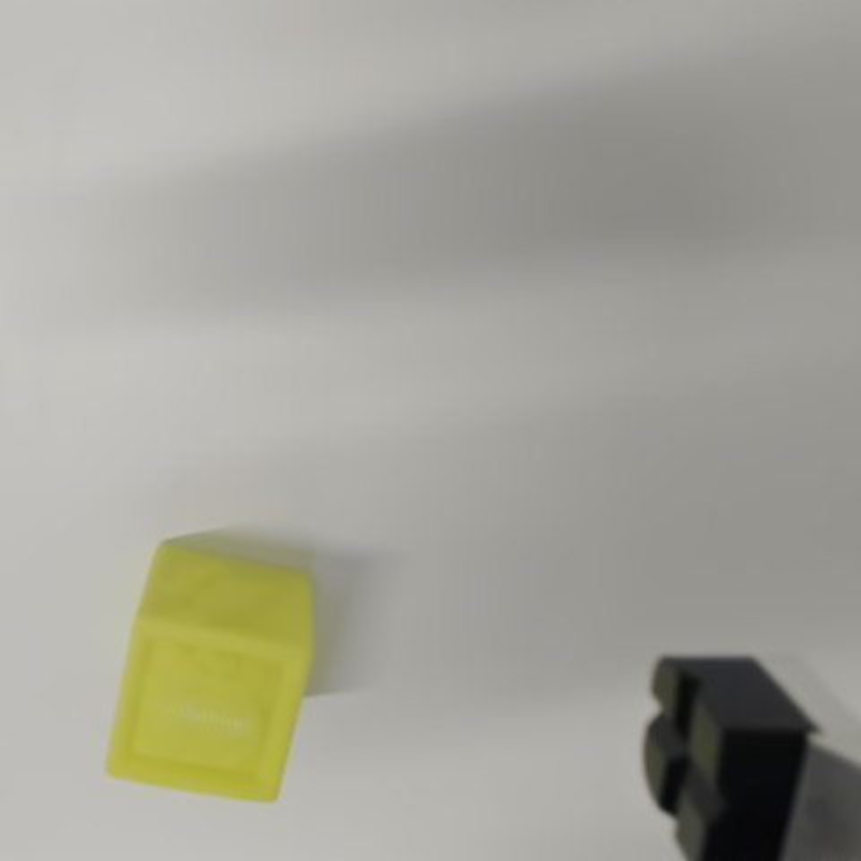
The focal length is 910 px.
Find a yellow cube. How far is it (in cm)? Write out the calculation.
Location: (221, 650)
Edges: (192, 790), (240, 558)
Span in the image = √((240 - 192)² + (790 - 558)²) = 237 px
Physical span ≈ 7.5 cm
Depth = focal length × physical span / span in the image = 910 × 7.5 / 237 = 28.8 cm
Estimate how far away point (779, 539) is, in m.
0.319
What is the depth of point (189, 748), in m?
0.277
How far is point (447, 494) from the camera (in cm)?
31.2
